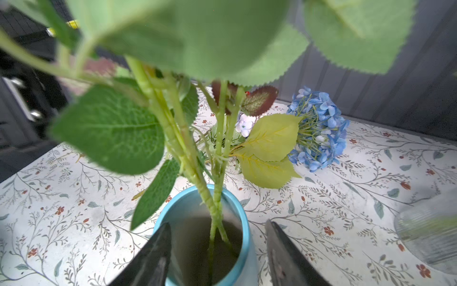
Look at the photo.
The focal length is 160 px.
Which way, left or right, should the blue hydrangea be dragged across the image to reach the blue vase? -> Left.
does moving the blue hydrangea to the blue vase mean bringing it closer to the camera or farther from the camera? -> Closer.
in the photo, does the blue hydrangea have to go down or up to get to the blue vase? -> Down.
